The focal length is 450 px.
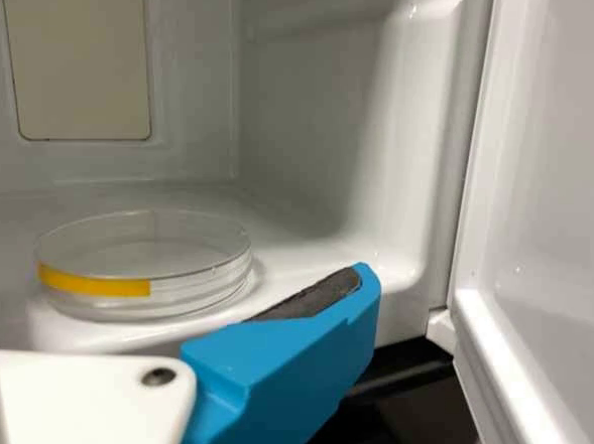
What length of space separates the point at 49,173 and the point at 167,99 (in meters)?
0.113

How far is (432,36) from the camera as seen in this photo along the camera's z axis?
20.0 centimetres

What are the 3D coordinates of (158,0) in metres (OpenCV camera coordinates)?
(-0.109, -0.175, 0.361)

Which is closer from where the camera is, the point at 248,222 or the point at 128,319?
the point at 128,319

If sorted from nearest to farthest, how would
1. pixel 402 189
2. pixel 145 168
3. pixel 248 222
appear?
1. pixel 402 189
2. pixel 248 222
3. pixel 145 168

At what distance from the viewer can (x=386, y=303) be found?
0.694 ft

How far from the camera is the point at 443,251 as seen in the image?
0.217 metres

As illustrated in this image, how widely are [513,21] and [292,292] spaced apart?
14.2 centimetres

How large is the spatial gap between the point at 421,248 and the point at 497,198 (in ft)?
0.135

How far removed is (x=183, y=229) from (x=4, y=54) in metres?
0.224

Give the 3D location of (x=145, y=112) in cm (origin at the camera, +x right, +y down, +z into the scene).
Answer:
(-12.6, -9.2, 38.0)

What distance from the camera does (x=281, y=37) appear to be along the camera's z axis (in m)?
0.330

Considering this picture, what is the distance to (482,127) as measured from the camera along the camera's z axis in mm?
195

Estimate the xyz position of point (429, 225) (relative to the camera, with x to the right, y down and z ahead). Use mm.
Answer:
(62, 1, 212)

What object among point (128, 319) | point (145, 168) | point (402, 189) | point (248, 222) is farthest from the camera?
point (145, 168)

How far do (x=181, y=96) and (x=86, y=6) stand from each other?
0.093m

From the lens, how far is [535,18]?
6.70 inches

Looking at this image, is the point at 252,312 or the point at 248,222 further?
the point at 248,222

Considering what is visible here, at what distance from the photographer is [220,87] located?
1.299ft

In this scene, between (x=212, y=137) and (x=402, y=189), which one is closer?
(x=402, y=189)

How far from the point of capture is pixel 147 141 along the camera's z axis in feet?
1.278

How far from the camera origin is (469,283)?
204 millimetres

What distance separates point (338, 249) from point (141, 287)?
11.6cm
